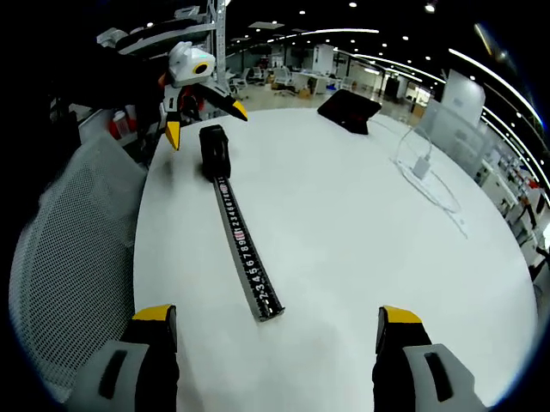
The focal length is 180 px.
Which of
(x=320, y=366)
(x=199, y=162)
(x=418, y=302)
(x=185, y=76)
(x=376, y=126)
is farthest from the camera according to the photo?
(x=376, y=126)

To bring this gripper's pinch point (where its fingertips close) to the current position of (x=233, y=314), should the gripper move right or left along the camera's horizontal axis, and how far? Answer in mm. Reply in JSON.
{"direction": "left", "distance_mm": 47}

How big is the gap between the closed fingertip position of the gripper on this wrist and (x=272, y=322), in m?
0.049

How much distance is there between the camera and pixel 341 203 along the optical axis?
0.852ft

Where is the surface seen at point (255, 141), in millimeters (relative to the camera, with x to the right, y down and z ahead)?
(-48, -173, 385)

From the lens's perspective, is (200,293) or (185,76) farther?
(185,76)

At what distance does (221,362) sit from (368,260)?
0.198m

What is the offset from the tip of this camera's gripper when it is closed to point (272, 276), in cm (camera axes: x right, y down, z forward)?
(-0.8, 0.1, 6.1)

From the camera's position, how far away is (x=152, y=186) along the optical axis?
28.7 centimetres

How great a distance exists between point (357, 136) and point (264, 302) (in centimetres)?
47.3

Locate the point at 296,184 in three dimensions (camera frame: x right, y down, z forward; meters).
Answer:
(0.032, -0.054, 0.286)

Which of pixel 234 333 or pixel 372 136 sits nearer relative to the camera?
pixel 234 333

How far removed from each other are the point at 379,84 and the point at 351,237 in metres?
6.028

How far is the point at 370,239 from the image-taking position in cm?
21.9

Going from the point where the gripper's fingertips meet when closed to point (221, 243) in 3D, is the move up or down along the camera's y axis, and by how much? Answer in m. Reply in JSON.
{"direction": "up", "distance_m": 0.031}

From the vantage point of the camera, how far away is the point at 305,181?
29.0cm

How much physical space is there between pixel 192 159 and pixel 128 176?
5.99 inches

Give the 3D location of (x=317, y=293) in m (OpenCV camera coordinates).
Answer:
(0.042, 0.079, 0.175)

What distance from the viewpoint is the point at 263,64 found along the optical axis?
3705mm

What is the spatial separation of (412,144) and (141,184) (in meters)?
0.805

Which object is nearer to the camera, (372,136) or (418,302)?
(418,302)

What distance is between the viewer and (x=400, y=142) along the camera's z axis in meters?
0.459

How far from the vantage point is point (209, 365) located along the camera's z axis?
12.0cm

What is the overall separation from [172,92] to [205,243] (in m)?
0.269

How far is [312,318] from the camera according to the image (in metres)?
0.157

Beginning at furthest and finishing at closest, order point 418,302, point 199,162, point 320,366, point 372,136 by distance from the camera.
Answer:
point 372,136, point 199,162, point 418,302, point 320,366

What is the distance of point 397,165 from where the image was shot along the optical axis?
0.353m
